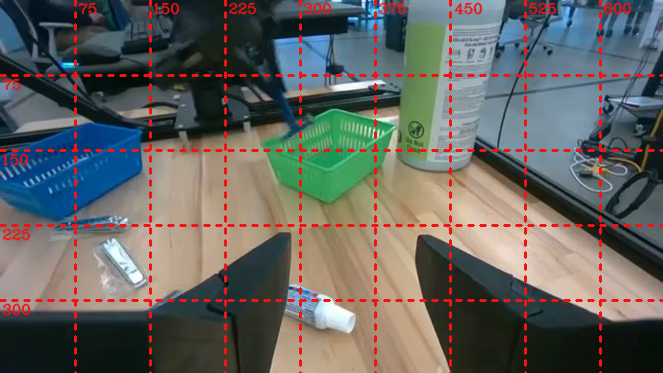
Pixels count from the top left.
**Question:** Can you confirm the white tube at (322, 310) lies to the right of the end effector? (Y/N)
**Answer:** N.

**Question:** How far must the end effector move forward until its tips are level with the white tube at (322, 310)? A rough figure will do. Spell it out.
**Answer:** One hundred eight millimetres.

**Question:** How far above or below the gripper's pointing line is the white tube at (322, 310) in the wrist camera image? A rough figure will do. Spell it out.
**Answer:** Down by one hundred eighteen millimetres.

